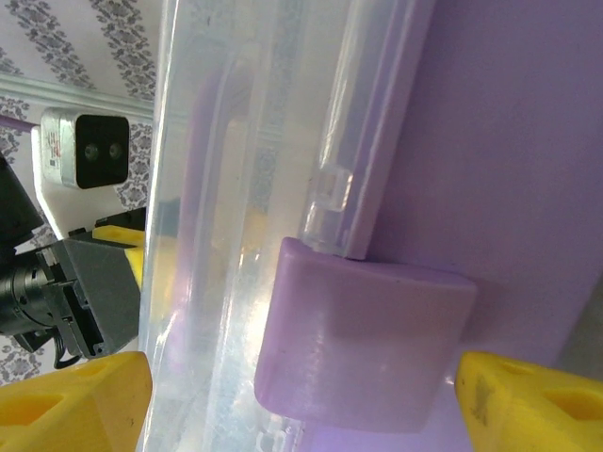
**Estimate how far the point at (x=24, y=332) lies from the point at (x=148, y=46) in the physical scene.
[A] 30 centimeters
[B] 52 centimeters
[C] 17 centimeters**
B

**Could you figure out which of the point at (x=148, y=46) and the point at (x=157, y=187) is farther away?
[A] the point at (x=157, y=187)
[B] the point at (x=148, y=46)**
B

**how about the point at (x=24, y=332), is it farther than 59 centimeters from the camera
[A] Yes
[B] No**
B

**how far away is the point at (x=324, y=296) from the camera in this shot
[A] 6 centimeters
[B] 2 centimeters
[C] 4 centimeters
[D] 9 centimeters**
D

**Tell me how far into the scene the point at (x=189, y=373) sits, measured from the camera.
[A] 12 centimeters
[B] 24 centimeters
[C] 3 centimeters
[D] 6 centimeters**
A

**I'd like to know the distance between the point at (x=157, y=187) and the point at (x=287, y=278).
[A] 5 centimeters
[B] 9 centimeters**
A

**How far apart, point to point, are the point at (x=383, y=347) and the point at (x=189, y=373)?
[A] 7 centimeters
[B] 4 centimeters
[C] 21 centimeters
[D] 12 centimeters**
A

